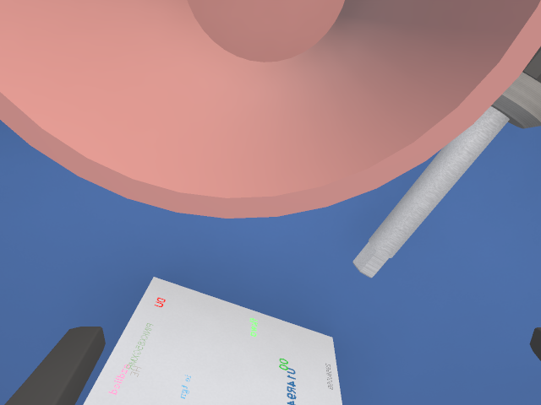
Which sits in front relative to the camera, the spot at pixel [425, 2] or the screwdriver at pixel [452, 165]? spot at pixel [425, 2]
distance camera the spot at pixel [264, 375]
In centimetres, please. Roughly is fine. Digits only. 14
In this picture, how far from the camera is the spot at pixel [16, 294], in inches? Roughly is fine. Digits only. 7
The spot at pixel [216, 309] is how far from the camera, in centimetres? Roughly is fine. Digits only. 16
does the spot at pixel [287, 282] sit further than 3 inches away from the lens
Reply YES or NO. YES
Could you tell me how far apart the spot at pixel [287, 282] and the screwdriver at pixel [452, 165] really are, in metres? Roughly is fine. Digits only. 0.08
